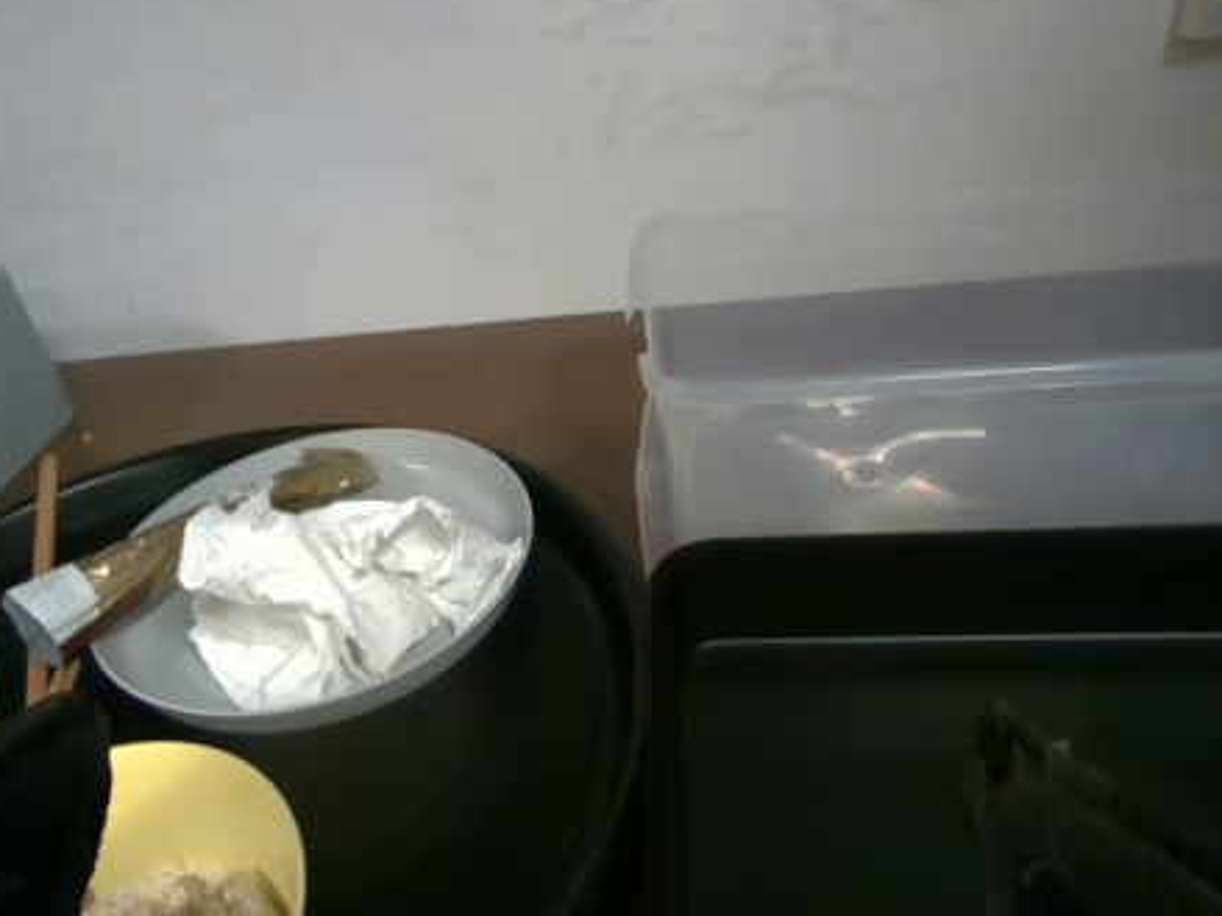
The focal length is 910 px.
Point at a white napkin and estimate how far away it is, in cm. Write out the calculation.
Location: (327, 586)
Edges: (196, 601), (494, 601)
Span in the image = 494 - 196 = 298 px
Physical span ≈ 11.1 cm
Distance from the camera = focal length × physical span / span in the image = 910 × 11.1 / 298 = 33.9 cm
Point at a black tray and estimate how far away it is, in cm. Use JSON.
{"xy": [457, 792], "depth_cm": 29.0}
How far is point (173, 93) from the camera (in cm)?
56.9
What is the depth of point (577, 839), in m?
0.269
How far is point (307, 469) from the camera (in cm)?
41.3
